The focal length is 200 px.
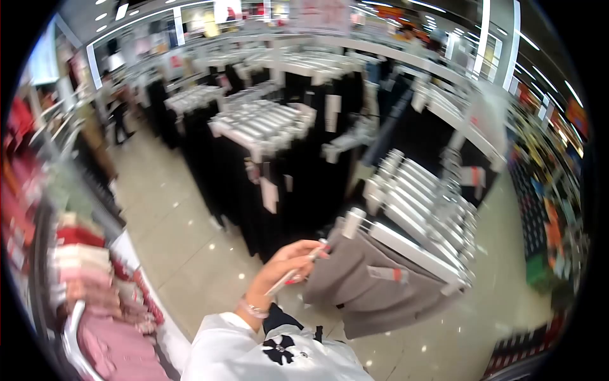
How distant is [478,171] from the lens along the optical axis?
0.993 ft

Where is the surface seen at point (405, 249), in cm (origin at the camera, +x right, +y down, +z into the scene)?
(19.3, 10.9, 30.0)

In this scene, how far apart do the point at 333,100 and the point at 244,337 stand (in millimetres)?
648

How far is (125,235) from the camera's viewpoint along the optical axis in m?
1.245

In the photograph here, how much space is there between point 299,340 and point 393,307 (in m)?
0.291

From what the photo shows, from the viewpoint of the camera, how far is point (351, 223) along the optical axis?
356mm

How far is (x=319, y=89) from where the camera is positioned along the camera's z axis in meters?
0.528

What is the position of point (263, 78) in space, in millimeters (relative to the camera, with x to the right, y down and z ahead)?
(-138, -443, 678)

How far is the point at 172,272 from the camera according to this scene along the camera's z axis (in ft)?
4.151

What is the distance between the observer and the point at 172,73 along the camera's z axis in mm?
1464

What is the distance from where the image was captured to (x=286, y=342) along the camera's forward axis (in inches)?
9.53

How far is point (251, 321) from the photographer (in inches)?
11.80

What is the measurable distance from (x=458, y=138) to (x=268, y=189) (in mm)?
505

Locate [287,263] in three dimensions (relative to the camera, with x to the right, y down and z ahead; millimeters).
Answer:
(-17, 121, 301)

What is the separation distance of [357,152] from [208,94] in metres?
0.787

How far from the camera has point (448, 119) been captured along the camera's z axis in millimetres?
336

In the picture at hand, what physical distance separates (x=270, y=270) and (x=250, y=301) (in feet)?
0.289
